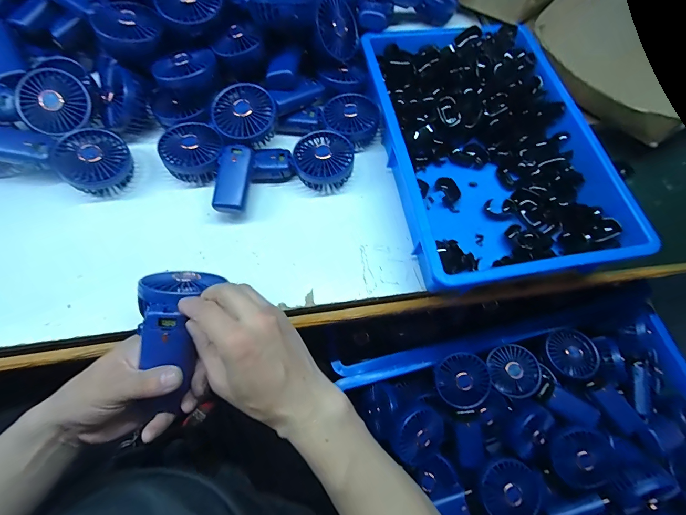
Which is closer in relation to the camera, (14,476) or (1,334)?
(14,476)

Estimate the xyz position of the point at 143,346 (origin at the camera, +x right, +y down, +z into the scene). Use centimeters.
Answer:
(-17.5, 7.8, 29.2)

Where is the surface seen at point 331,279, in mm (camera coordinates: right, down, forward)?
(-15, 29, 443)

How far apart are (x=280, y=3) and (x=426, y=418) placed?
0.612m

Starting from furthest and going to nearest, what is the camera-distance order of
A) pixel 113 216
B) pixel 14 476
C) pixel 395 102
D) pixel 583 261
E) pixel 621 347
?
pixel 621 347 → pixel 395 102 → pixel 113 216 → pixel 583 261 → pixel 14 476

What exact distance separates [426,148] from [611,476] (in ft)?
1.850

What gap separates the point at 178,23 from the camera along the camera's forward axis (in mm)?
447

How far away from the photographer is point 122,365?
0.961 ft

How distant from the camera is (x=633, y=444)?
20.71 inches

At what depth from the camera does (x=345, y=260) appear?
0.456 m

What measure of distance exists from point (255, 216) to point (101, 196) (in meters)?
0.216

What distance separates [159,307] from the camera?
29.8cm

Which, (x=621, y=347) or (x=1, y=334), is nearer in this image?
(x=1, y=334)

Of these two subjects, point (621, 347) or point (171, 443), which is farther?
point (621, 347)

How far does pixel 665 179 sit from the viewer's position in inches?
22.76

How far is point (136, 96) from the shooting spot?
473 millimetres

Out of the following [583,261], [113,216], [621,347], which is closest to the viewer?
[583,261]

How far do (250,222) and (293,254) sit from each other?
3.17 inches

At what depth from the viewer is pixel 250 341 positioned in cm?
24.4

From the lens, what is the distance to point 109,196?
0.473 meters

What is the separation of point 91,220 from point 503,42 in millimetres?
679

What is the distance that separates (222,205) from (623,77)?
2.731 ft

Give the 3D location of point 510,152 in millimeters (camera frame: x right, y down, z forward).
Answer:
(263, -164, 524)
